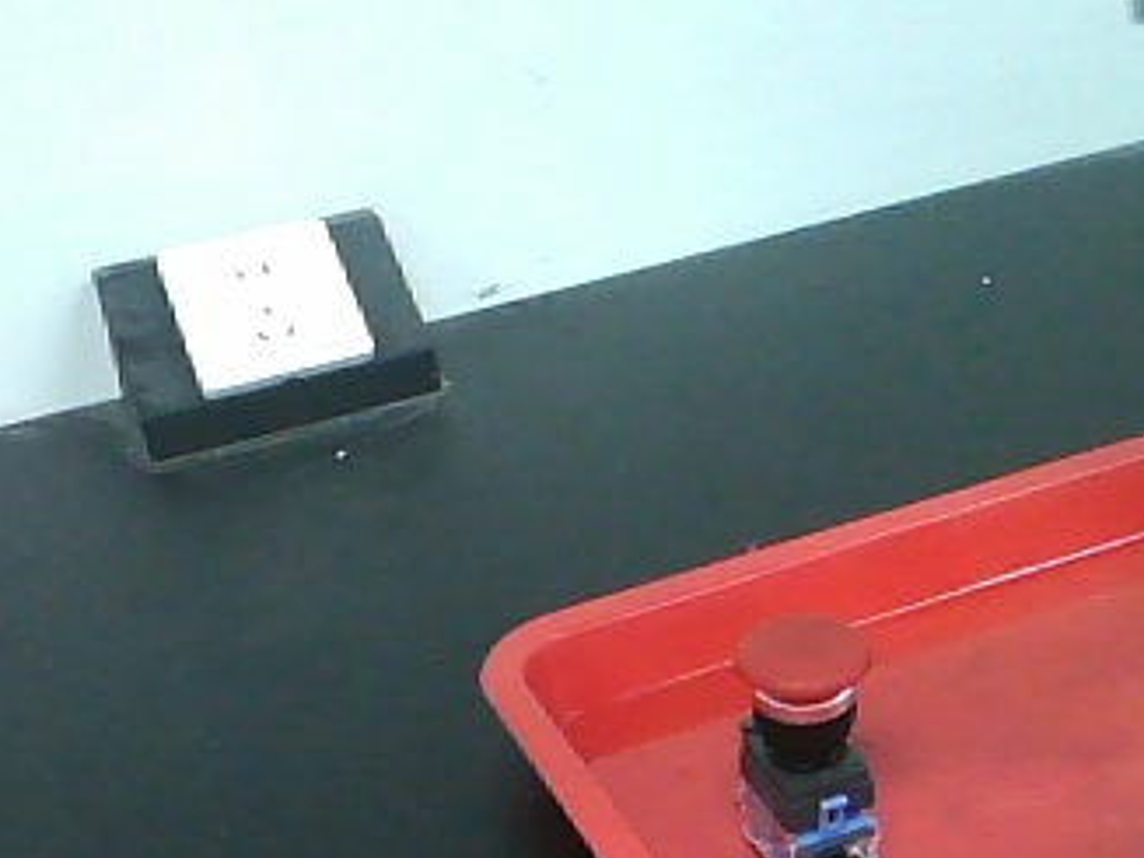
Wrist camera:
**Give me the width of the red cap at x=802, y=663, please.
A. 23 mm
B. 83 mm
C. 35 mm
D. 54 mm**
C

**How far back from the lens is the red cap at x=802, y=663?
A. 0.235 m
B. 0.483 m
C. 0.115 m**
B

